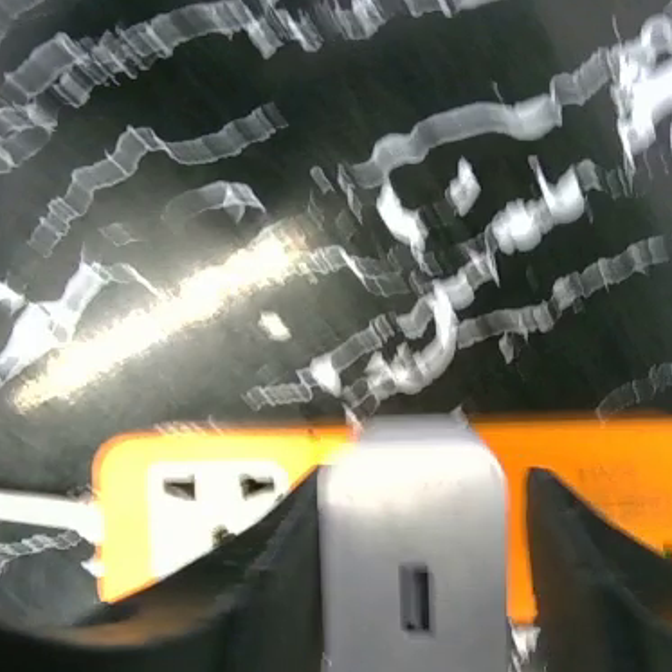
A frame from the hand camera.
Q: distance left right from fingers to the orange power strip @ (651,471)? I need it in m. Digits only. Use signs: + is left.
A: -0.054
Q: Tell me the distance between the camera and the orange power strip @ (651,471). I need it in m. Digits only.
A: 0.175
